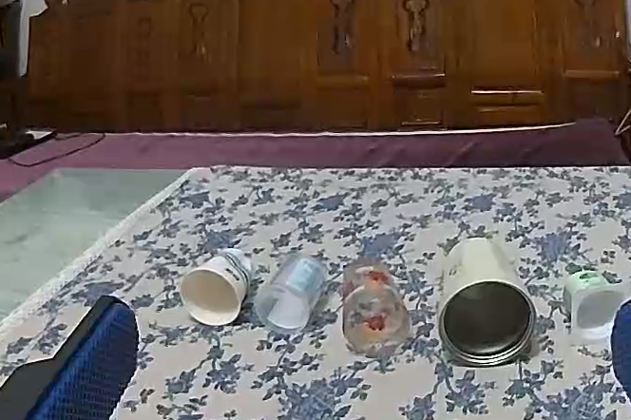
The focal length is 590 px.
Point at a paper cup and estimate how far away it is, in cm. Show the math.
Pixel: (215, 289)
Endpoints: (203, 260), (238, 316)
Size in the image = sqrt((238 - 203)**2 + (316 - 260)**2) = 66 px
Real size ~ 7.2 cm
Distance from the camera = focal length * real size / size in the image = 590 * 7.2 / 66 = 64.4 cm
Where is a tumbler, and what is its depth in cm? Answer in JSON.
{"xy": [483, 306], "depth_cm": 53.3}
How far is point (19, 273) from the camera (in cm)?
74.1
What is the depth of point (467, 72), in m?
1.629
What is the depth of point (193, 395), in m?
0.498
